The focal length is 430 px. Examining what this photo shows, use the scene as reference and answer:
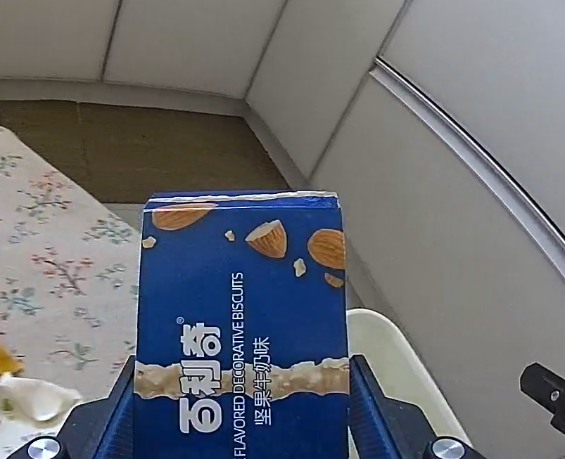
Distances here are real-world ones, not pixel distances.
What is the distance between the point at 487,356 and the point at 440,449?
23.68 inches

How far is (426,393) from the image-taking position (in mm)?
406

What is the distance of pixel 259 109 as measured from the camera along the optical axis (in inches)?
44.26

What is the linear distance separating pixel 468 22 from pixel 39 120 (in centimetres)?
91.3

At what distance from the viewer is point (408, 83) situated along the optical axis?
2.335 feet

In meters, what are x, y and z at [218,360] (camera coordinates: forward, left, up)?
(0.099, 0.015, -0.031)

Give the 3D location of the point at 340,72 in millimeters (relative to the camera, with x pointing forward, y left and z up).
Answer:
(861, -123, 327)

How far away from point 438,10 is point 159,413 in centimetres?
75.5

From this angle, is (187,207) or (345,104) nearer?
(187,207)

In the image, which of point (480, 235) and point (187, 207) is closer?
point (187, 207)

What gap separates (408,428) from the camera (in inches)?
3.30

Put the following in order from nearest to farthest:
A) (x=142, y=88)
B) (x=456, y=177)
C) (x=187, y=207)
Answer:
1. (x=187, y=207)
2. (x=456, y=177)
3. (x=142, y=88)

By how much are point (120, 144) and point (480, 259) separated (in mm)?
782

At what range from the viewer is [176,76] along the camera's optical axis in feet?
3.427

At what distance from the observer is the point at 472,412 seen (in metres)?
0.596

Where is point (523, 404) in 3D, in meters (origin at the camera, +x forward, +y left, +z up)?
(0.521, -0.355, -0.244)

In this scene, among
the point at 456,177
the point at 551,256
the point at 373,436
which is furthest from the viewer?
the point at 456,177

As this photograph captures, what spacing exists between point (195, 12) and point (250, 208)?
3.233ft

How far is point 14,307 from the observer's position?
0.286m

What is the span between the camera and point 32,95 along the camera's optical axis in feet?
2.967

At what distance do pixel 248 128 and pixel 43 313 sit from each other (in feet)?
3.277

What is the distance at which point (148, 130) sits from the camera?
102.2cm

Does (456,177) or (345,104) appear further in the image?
(345,104)
